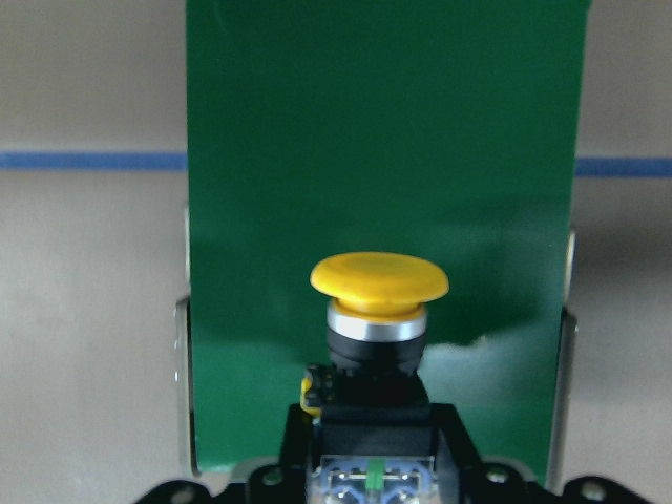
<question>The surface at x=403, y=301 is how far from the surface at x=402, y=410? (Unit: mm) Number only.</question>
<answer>30</answer>
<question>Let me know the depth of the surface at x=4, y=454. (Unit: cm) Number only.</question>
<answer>30.0</answer>
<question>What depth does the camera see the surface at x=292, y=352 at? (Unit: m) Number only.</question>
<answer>0.200</answer>
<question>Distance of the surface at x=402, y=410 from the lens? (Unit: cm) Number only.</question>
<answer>13.6</answer>
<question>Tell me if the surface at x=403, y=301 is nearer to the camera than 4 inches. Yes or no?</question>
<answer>no</answer>
